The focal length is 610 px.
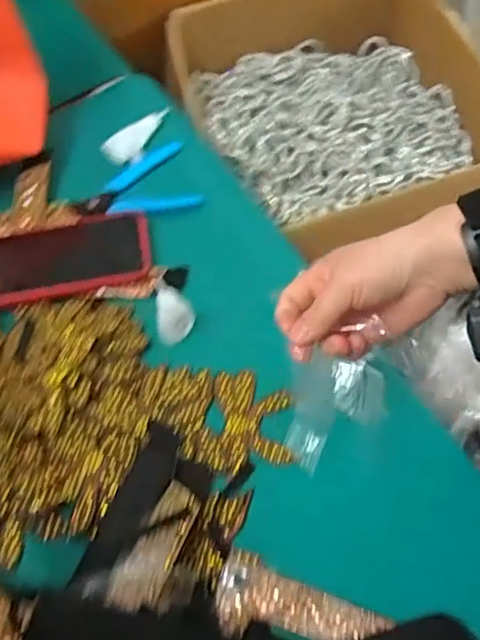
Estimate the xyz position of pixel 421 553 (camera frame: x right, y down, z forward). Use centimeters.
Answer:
(13.6, 17.6, 45.0)

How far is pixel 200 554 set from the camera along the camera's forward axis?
447 mm

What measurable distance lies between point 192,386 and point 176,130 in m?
0.297

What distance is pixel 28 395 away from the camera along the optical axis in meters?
0.512

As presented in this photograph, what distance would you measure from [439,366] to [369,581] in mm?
529

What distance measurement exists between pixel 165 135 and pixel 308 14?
428mm

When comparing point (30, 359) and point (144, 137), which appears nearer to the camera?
point (30, 359)

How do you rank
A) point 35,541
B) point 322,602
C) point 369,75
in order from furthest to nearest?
point 369,75, point 35,541, point 322,602

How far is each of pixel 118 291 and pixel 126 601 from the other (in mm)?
281

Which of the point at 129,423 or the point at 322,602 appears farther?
the point at 129,423

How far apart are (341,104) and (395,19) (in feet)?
0.559

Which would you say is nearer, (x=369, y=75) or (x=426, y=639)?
(x=426, y=639)

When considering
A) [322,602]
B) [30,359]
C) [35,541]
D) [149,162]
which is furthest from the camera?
[149,162]

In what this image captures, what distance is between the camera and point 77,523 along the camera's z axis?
464 millimetres

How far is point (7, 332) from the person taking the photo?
21.76 inches

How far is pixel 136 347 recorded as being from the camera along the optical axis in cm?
53.5

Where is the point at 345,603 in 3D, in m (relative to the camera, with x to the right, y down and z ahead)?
(0.073, 0.197, 0.417)

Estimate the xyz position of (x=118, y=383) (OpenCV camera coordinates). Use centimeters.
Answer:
(-10.0, 5.3, 51.3)

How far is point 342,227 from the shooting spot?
27.59 inches

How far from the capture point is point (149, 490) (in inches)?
18.23

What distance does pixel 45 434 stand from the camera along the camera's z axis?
497 mm

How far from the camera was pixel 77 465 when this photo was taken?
1.588 feet

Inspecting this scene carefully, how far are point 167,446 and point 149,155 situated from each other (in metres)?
0.307
